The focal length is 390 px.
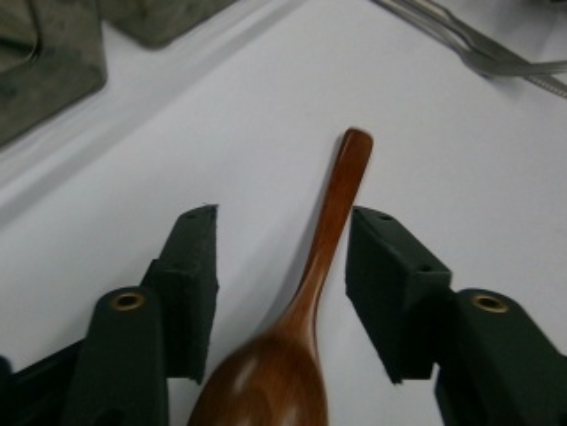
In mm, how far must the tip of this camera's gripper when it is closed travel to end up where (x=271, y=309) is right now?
48

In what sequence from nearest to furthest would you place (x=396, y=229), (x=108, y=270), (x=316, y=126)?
(x=396, y=229)
(x=108, y=270)
(x=316, y=126)

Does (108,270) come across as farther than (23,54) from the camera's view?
No

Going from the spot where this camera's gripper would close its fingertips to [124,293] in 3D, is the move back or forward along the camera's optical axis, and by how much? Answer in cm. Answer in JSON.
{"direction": "back", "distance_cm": 4.5}

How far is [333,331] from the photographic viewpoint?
0.152 m

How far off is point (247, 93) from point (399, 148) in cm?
8.9

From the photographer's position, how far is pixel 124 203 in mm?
158

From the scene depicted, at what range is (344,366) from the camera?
14.6 cm

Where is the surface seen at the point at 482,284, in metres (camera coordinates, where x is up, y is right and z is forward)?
(-0.033, 0.090, 0.182)

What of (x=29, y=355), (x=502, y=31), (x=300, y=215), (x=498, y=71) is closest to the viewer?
(x=29, y=355)

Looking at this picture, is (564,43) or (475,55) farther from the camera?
(564,43)

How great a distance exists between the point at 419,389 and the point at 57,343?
131 mm

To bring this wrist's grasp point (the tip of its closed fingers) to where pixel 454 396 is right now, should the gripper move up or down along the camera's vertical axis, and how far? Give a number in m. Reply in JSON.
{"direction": "down", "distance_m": 0.024}

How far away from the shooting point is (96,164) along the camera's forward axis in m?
0.165

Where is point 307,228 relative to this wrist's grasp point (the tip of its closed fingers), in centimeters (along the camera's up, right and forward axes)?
(0.1, 1.1, 6.1)

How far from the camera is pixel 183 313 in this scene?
2.86 inches

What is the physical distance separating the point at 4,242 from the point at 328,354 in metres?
0.130

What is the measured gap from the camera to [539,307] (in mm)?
182

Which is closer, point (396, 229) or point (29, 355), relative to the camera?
point (396, 229)

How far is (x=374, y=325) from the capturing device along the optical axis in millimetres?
87

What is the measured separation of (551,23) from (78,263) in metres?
0.405

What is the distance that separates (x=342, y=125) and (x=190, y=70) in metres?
0.090

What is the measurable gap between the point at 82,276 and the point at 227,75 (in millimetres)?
135

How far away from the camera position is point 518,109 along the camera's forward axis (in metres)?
0.264

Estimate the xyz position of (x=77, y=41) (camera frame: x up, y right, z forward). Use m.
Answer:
(0.075, -0.090, 0.160)

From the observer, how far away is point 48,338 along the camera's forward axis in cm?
12.4

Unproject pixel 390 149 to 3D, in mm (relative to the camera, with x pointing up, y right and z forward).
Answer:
(34, 58, 215)
